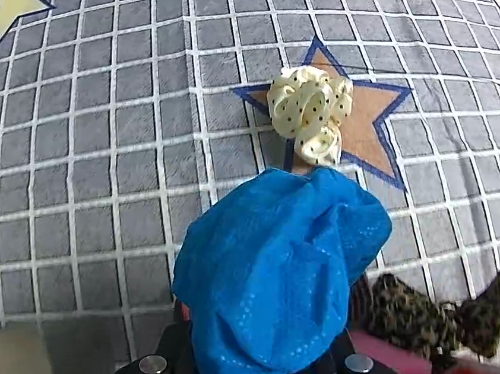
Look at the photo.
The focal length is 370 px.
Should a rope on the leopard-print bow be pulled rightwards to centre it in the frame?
no
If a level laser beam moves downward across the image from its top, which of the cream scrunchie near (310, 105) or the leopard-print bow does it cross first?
the cream scrunchie
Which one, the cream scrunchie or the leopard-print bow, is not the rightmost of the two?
the cream scrunchie
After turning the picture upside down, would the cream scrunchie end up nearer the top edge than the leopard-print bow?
no
